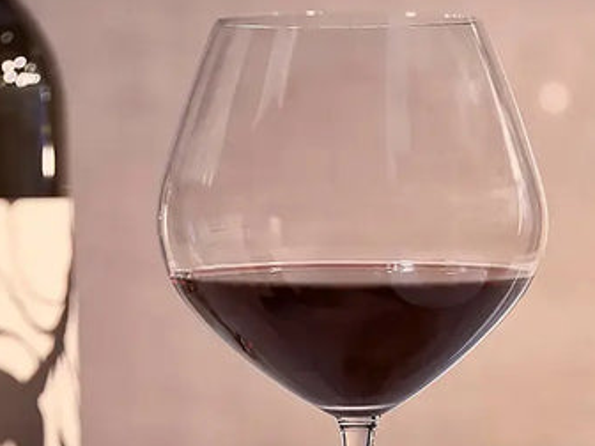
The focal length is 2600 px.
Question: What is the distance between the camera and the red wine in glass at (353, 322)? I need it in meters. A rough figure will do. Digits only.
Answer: 0.76

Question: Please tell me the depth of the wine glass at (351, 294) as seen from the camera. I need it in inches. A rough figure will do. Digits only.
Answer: 30

